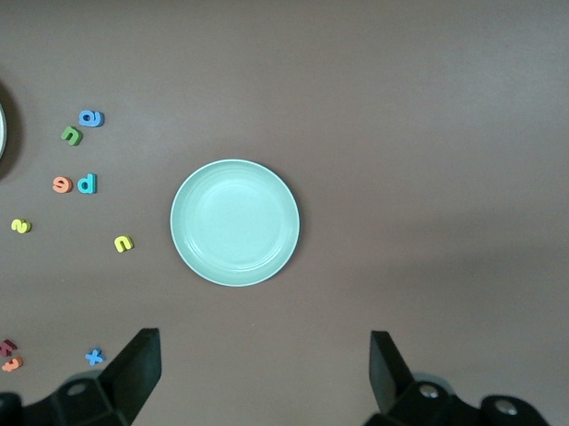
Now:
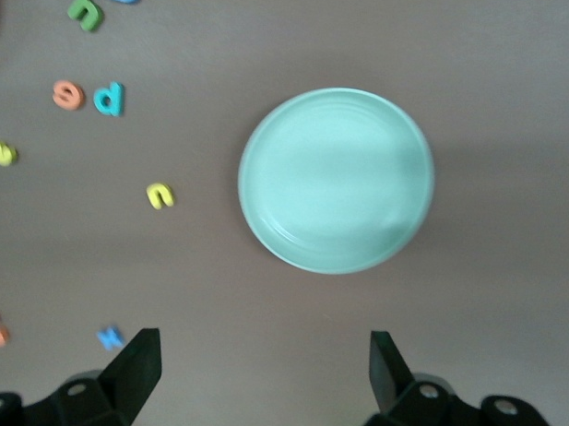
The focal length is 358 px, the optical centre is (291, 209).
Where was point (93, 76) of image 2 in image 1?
[77, 171]
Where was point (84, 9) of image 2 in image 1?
[70, 133]
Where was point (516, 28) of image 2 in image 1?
[334, 109]
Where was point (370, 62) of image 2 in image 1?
[246, 141]
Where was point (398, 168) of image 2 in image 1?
[277, 206]
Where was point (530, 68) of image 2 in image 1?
[351, 132]
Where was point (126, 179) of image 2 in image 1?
[100, 234]
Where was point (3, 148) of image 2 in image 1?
[21, 222]
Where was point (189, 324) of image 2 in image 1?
hidden
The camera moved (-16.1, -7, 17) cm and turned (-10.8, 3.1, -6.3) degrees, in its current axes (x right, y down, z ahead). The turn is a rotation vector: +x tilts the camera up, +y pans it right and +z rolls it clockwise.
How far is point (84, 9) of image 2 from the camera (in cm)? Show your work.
In image 1: (70, 133)
Lens distortion: small
Without the rotation = (70, 133) rotated by (10.8, -3.1, 6.3) degrees = (40, 26)
Disparity in x = 40 - 84 = -44 px
Pixels from centre = 40 - 291 = -251 px
Depth = (focal length · move right - pixels from centre · move ahead) / disparity = (358 · (-16.1) - (-251) · 17) / (-44) = (-5763.8 - (-4267)) / (-44) = -1496.8 / (-44) = 34.0 cm
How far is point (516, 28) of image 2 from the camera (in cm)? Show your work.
In image 1: (334, 109)
Lens distortion: small
Without the rotation = (334, 109) rotated by (10.8, -3.1, 6.3) degrees = (332, 37)
Disparity in x = 332 - 516 = -184 px
Pixels from centre = 332 - 291 = 41 px
Depth = (focal length · move right - pixels from centre · move ahead) / disparity = (358 · (-16.1) - 41 · 17) / (-184) = (-5763.8 - 697) / (-184) = -6460.8 / (-184) = 35.1 cm
